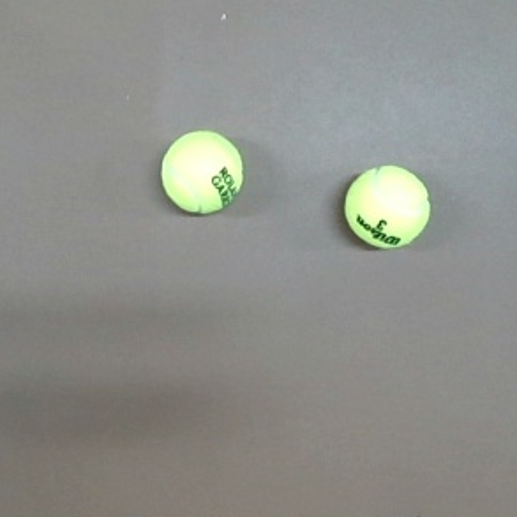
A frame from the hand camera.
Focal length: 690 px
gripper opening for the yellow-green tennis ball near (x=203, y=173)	6.4 cm.
